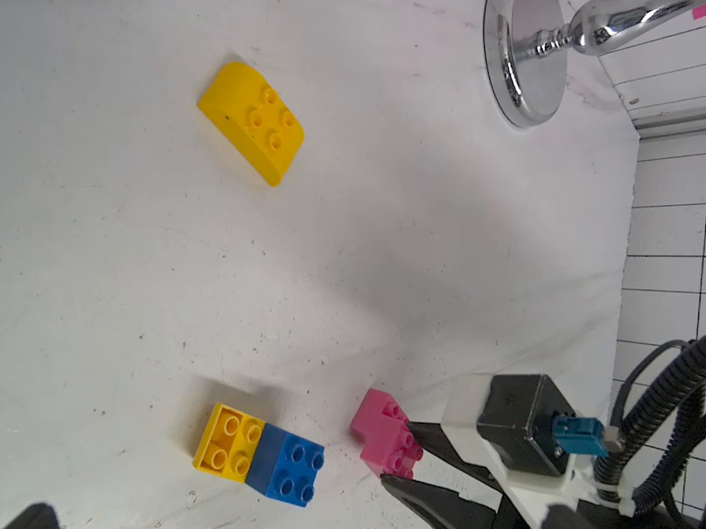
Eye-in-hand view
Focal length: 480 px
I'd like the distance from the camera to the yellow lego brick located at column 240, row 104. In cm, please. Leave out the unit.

25.8

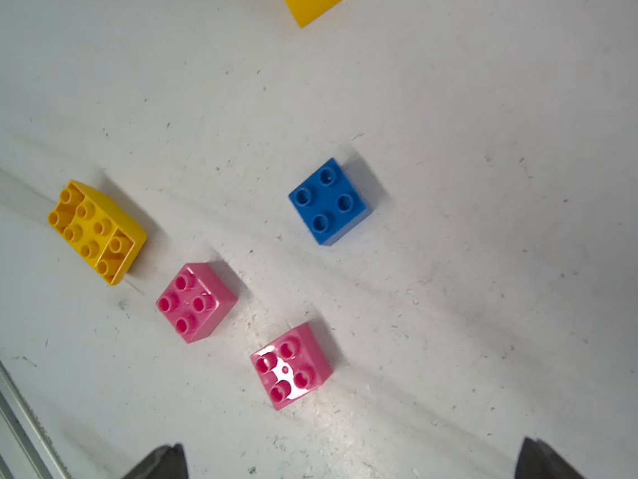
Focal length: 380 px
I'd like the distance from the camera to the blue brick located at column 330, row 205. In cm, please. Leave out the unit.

19.5

